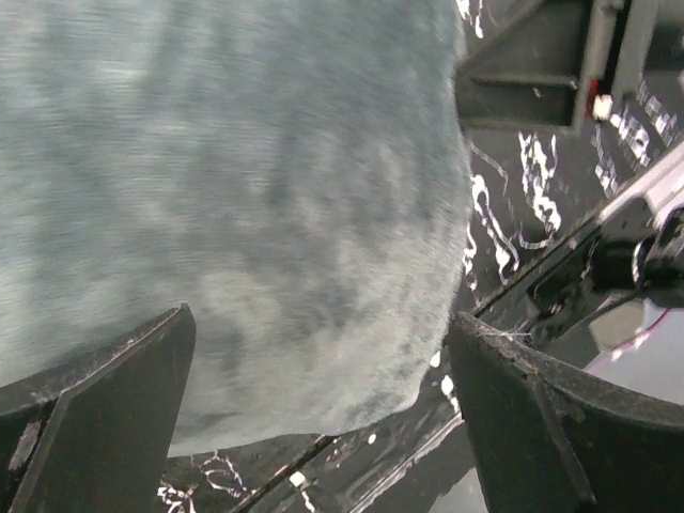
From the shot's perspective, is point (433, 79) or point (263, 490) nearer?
point (433, 79)

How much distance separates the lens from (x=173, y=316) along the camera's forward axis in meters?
0.131

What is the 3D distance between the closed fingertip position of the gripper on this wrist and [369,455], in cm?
31.6

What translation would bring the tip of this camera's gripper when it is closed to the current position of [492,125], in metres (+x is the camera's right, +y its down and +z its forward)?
(0.085, -0.086, 0.091)

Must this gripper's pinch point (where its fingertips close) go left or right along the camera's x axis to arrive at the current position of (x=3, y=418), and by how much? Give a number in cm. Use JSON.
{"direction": "left", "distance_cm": 3.8}

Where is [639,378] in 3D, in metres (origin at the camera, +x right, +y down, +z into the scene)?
(0.348, 0.143, 0.547)

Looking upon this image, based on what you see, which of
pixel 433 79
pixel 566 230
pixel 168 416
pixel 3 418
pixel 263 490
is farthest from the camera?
pixel 566 230

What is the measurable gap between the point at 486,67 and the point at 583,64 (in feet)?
0.138

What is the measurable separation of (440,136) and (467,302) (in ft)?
0.860

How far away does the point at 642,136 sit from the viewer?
0.554 m

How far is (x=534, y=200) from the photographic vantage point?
49.2cm

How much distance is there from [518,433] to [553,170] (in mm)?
467

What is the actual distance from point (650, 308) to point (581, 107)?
440 mm

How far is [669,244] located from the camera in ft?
1.359

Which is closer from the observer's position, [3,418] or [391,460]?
[3,418]

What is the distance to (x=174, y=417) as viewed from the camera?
0.129 meters

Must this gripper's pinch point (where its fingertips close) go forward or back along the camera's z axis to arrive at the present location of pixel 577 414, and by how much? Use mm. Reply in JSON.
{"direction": "back", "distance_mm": 75}

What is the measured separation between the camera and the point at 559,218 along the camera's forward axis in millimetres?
504

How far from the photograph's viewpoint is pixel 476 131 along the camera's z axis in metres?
0.465

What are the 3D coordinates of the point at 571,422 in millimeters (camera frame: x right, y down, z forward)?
(37, 27, 75)

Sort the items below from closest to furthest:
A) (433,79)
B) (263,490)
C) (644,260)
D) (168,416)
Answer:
(168,416)
(433,79)
(263,490)
(644,260)

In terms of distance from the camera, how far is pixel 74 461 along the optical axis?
7.7 centimetres

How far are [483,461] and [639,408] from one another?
0.053 m

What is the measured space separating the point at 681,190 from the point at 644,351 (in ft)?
0.665

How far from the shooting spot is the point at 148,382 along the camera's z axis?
10.9cm

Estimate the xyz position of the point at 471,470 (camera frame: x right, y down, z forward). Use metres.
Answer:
(0.128, 0.212, 0.456)

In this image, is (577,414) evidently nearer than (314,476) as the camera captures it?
Yes
